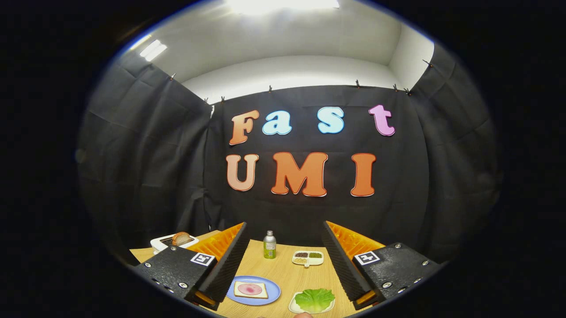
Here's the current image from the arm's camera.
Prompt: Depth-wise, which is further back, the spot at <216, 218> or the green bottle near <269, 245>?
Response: The farther one is the spot at <216, 218>.

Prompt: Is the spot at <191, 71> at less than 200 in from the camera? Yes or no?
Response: yes

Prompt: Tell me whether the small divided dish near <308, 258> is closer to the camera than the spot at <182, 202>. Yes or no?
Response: yes

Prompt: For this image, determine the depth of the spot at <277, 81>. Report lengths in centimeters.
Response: About 144.7 cm from the camera.

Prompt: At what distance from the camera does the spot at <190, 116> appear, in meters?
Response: 1.106 m, roughly.

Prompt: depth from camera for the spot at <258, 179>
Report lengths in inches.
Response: Estimated at 41.0 in.

